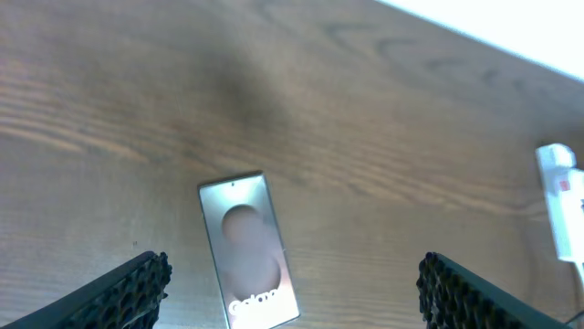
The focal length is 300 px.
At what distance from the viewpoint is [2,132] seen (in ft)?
0.912

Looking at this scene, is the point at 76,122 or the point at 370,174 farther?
the point at 370,174

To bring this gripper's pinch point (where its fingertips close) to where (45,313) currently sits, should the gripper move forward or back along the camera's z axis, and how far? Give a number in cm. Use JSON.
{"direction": "back", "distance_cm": 3.7}

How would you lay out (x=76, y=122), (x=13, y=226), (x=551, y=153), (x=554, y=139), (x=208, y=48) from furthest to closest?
(x=554, y=139) → (x=551, y=153) → (x=208, y=48) → (x=76, y=122) → (x=13, y=226)

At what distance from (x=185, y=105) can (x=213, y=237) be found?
15.5cm

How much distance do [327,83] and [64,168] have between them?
328 mm

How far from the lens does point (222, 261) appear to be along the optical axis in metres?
0.310

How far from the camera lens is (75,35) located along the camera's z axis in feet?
1.057

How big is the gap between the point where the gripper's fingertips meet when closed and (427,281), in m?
0.043

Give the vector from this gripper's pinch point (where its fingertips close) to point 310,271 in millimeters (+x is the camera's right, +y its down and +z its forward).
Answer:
(20, 91, 252)

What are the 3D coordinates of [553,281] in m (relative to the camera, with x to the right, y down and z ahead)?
(0.427, 0.193, 0.484)

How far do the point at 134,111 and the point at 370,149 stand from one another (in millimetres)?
304

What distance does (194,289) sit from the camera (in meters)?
0.301

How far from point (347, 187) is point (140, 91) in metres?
0.274

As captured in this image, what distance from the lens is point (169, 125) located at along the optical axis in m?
0.333

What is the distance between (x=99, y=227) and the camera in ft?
0.938

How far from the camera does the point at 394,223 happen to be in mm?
405

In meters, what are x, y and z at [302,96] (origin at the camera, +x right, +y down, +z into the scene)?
(0.011, -0.093, 0.405)

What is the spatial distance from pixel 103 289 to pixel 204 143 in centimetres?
28.5

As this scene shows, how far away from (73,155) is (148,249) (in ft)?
0.393

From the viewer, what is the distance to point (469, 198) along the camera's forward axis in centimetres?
46.7

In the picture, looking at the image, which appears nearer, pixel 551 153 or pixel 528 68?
pixel 551 153

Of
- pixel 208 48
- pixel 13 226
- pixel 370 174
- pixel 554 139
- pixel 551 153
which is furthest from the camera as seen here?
pixel 554 139

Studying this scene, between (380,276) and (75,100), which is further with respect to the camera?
(380,276)

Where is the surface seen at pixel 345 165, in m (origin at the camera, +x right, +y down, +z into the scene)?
(0.068, 0.001, 0.401)

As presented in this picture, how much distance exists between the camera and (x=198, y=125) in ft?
1.130

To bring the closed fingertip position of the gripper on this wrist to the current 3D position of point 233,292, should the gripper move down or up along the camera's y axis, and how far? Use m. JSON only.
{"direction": "down", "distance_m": 0.099}
